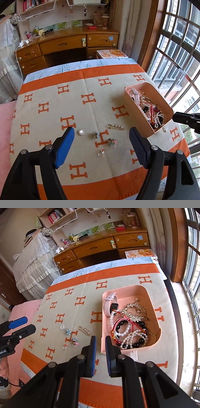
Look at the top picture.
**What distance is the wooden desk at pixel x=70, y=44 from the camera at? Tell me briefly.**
The camera is separated from the wooden desk at pixel x=70, y=44 by 0.806 metres.

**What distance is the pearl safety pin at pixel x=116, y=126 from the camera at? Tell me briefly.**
The camera is separated from the pearl safety pin at pixel x=116, y=126 by 0.271 metres.

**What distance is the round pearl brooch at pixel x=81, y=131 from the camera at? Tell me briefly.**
The camera is separated from the round pearl brooch at pixel x=81, y=131 by 0.258 metres.

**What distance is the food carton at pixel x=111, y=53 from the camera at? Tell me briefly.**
The camera is separated from the food carton at pixel x=111, y=53 by 0.766 metres.

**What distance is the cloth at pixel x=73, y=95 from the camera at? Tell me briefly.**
The camera is separated from the cloth at pixel x=73, y=95 by 0.341 metres.

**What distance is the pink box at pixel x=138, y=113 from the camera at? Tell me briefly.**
The camera is separated from the pink box at pixel x=138, y=113 by 0.270 metres.

